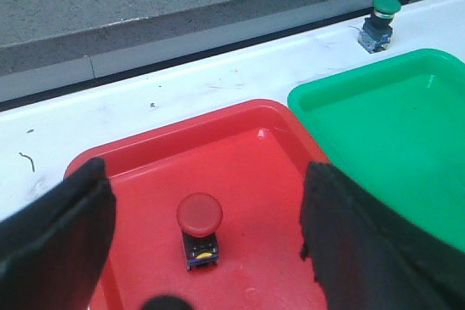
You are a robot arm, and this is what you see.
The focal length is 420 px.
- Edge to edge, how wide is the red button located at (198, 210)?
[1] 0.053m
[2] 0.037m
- 2
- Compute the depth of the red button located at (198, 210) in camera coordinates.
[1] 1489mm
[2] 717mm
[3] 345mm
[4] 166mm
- 3
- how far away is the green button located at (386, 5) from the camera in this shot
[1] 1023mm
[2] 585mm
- 2
